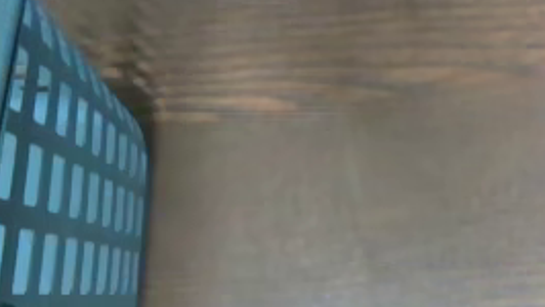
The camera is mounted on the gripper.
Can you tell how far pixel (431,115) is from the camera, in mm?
484 millimetres.
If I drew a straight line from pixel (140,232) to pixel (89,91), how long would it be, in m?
0.143 metres.
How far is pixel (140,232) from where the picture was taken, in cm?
47.5 centimetres.
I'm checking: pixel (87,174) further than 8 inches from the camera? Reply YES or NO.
YES.
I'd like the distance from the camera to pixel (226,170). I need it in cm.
50.4 centimetres.
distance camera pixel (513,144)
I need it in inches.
18.5 inches.
